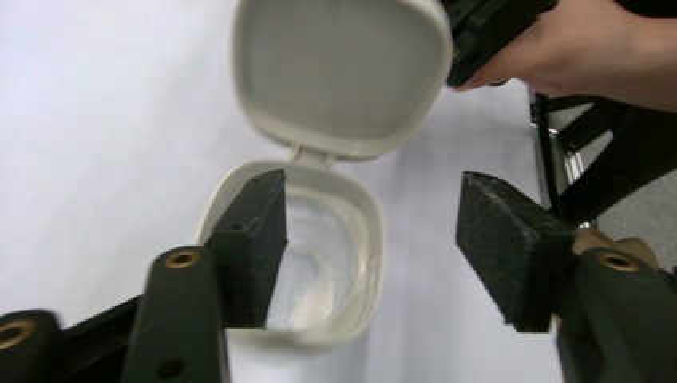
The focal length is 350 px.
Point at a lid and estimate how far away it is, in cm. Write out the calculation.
Position in the image: (344, 72)
Edges: (235, 79), (444, 79)
Size in pixels = 444 − 235 = 209 px
Actual size ≈ 7.8 cm
Distance = focal length × actual size ÷ size in pixels = 350 × 7.8 ÷ 209 = 13.1 cm
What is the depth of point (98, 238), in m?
0.216
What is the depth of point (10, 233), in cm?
20.7
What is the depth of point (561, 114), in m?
1.304
